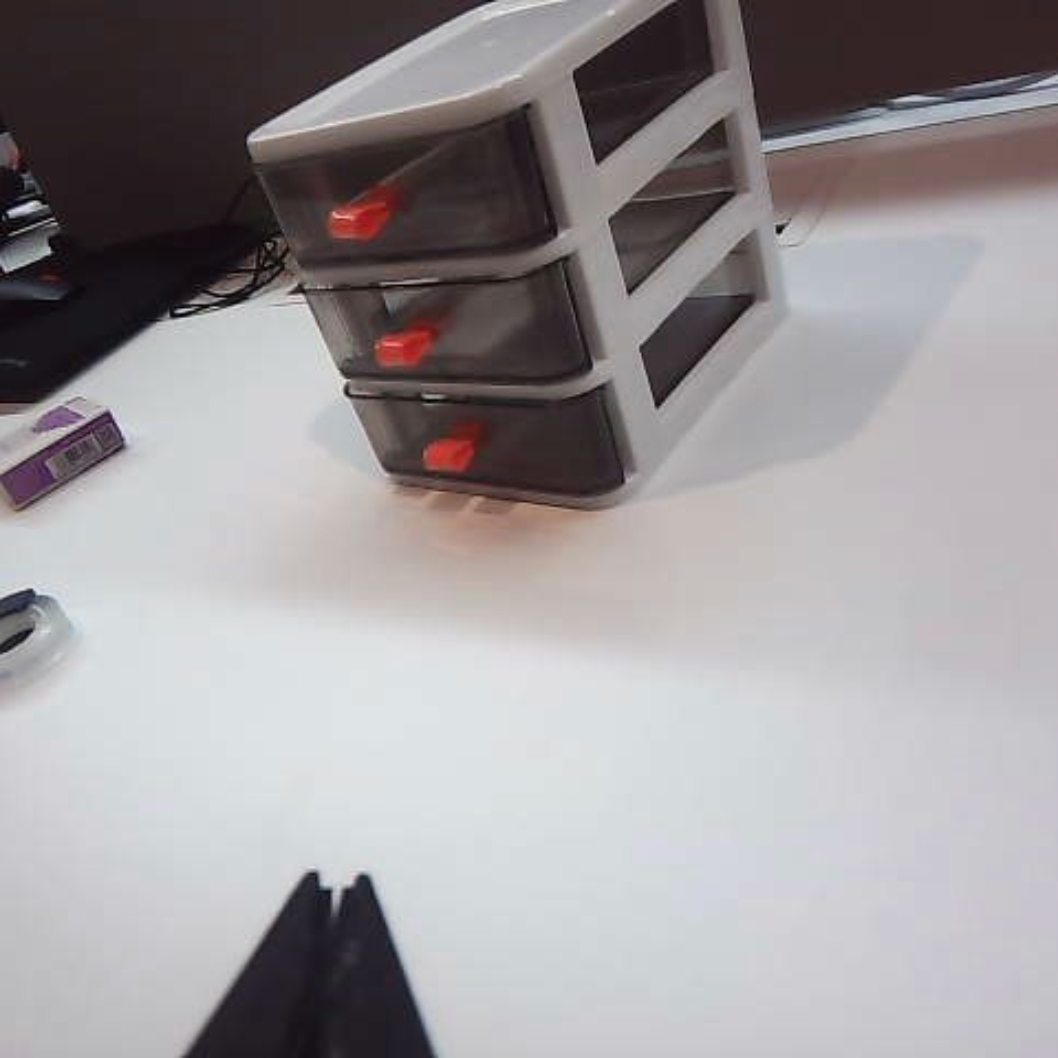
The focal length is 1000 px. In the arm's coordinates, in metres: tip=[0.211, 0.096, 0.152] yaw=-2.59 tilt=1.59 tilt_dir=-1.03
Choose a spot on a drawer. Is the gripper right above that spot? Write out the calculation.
Drawer: pixel (505, 327)
Where the gripper would land: below the picture
Error right in the picture ≈ 0.017 m
Error up in the picture ≈ 0.282 m
Picture right, in the arm's axes = (cos(yaw), sin(yaw)) = (cos(-2.59), sin(-2.59)) = (-0.852, -0.524)
Picture up, in the arm's axes = (-sin(yaw), cos(yaw)) = (0.524, -0.852)
Move = error right × picture right + error up × picture up = 0.017 × (-0.852, -0.524) + 0.282 × (0.524, -0.852) = (0.133, -0.249) m
Target = tip + move = (0.211, 0.096) + (0.133, -0.249) = (0.344, -0.153) m
Length of the move = √(0.133² + (-0.249)²) = 0.282 m
Lined up (within 0.02 m)? 0.282 ≥ 0.02, so no
